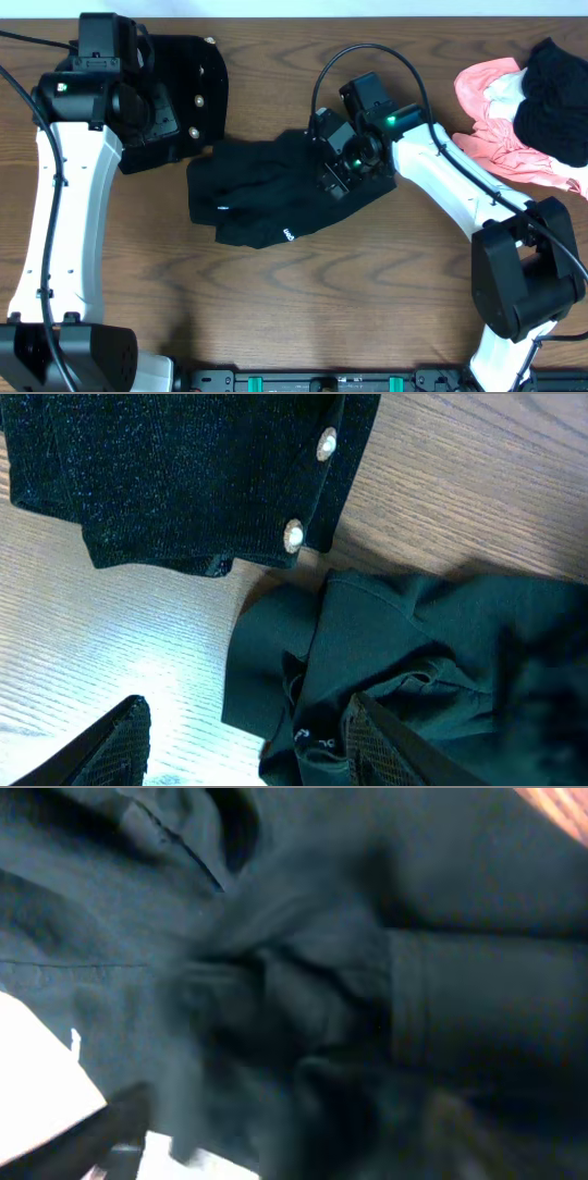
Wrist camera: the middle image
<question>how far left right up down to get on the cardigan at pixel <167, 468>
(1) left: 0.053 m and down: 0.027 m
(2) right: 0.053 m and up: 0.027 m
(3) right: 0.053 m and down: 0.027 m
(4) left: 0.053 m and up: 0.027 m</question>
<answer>(4)</answer>
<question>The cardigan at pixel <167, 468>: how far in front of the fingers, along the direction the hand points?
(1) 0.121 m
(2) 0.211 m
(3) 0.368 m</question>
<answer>(2)</answer>
